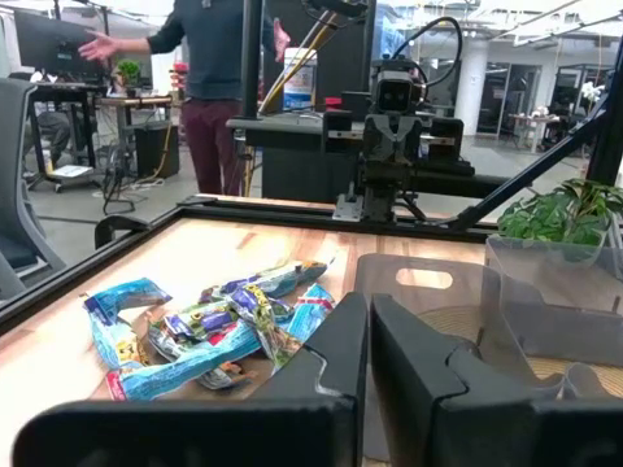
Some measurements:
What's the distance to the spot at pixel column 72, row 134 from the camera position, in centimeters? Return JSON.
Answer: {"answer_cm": 387.9}
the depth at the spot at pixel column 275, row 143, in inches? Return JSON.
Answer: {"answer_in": 42.9}
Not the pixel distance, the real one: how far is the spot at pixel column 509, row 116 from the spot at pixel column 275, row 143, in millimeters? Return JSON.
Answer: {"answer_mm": 3710}
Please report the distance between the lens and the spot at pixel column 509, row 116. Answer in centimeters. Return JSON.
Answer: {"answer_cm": 404.8}
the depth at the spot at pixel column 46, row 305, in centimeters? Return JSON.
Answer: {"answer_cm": 50.7}
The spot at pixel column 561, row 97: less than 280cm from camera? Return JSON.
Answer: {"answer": false}
